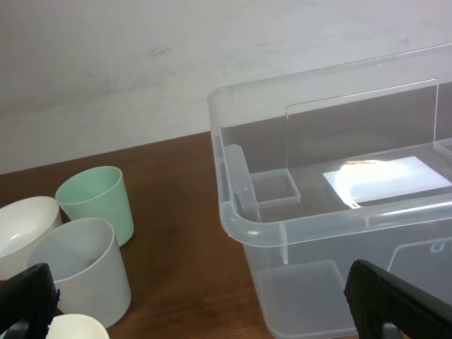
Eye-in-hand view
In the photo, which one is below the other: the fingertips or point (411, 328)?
Point (411, 328).
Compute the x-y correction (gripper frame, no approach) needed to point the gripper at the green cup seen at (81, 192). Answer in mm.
Left 150 millimeters and down 115 millimeters.
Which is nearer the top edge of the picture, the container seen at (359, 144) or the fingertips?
The container seen at (359, 144).
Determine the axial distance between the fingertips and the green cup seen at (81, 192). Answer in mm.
About 250 millimeters.
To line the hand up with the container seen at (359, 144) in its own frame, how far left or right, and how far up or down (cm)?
Right 21.3 centimeters and down 8.1 centimeters.
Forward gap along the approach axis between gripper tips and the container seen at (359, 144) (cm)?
About 32.2 centimeters.
